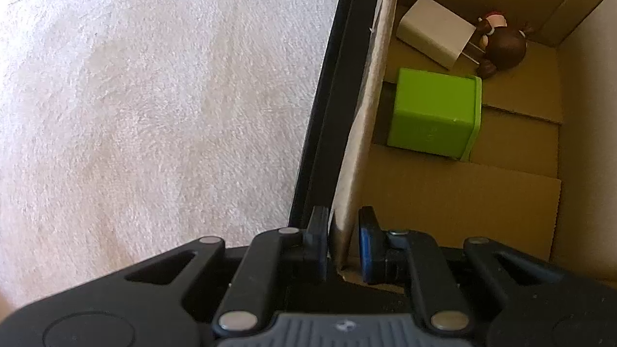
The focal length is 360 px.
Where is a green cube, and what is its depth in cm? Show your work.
Position in the image: (437, 109)
Endpoints: (394, 106), (480, 120)
Apparent size = √((480 - 394)² + (120 - 106)²) = 87 px
True size ≈ 4.8 cm
Depth = focal length × true size / apparent size = 360 × 4.8 / 87 = 19.9 cm
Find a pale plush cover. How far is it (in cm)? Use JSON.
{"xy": [148, 13], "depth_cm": 26.6}
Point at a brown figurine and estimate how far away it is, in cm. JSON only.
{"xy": [502, 43], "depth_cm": 22.6}
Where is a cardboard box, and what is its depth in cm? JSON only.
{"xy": [553, 180], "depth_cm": 21.7}
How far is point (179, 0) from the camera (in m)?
0.271
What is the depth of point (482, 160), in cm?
22.4
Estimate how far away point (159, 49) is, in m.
0.254
